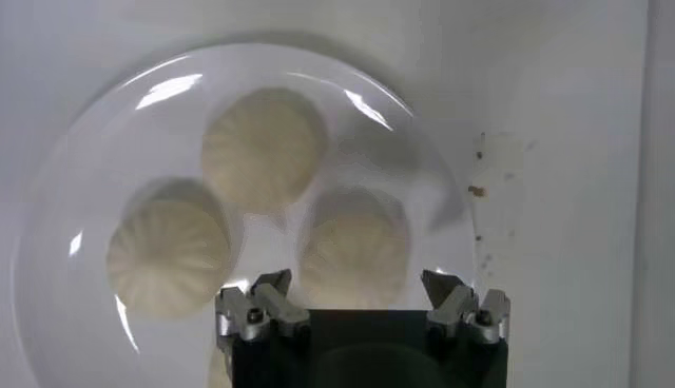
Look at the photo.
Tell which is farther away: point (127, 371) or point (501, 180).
Point (501, 180), by depth.
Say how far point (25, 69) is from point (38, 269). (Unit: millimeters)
Approximately 139 mm.
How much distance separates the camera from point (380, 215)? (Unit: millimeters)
The depth is 261 mm.
